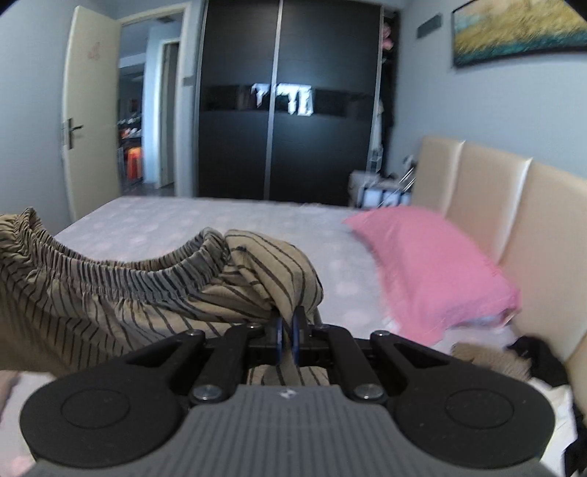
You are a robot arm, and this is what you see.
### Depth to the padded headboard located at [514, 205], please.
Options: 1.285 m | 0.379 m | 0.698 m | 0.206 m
0.698 m

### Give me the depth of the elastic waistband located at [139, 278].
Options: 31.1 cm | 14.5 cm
14.5 cm

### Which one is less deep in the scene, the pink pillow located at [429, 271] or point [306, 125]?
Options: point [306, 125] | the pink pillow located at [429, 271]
the pink pillow located at [429, 271]

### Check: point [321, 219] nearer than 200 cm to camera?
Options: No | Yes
Yes

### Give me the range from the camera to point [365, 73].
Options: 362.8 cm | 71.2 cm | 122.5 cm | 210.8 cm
210.8 cm

